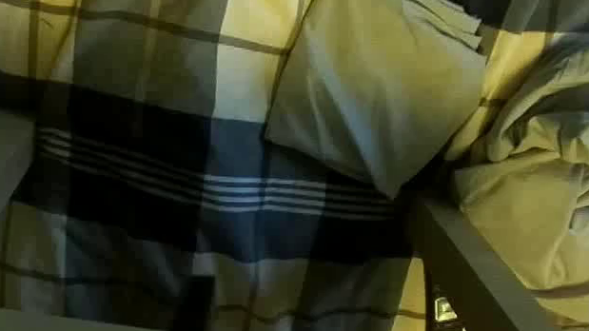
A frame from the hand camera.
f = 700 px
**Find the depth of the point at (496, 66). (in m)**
The point at (496, 66) sits about 0.768 m away.

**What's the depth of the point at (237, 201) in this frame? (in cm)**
Its depth is about 73.7 cm.

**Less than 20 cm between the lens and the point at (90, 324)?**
nope

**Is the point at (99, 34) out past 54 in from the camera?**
nope

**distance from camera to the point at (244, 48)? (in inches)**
27.8 in or so.

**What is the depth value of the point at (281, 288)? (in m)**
About 0.805 m.

